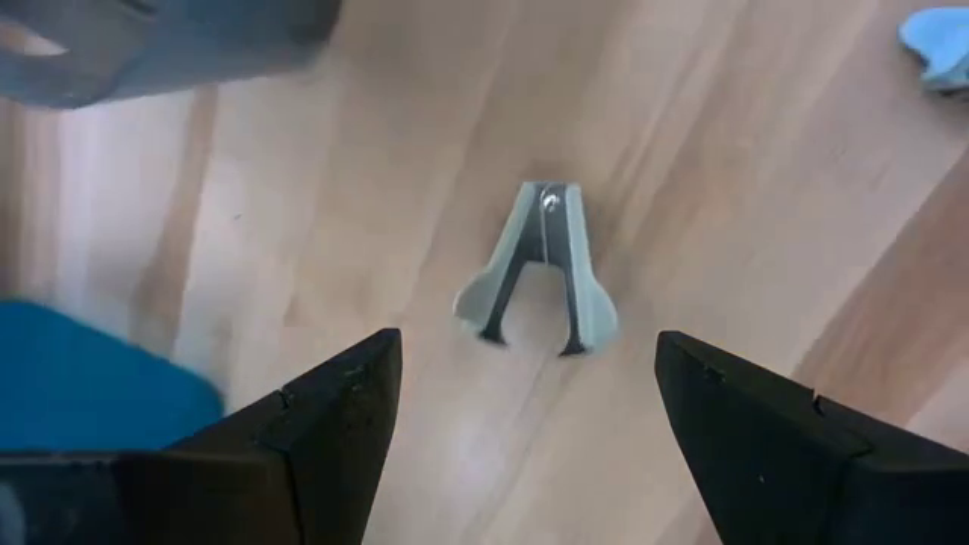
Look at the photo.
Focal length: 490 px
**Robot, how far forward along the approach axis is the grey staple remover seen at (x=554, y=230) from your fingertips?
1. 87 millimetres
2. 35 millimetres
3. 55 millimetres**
3. 55 millimetres

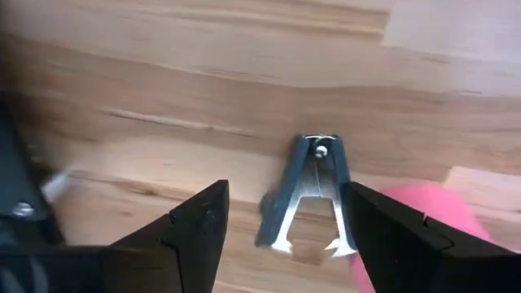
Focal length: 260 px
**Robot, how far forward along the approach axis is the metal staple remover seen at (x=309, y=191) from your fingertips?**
18 millimetres

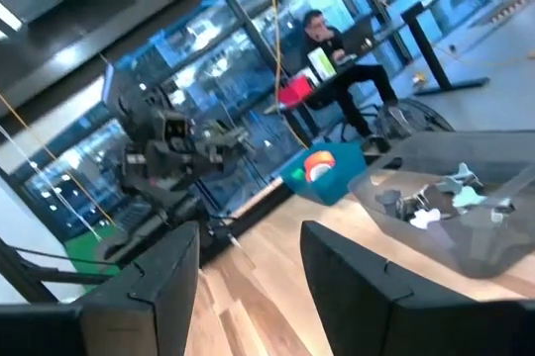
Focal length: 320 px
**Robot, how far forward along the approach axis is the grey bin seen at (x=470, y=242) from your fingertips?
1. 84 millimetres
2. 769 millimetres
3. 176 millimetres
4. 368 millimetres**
3. 176 millimetres

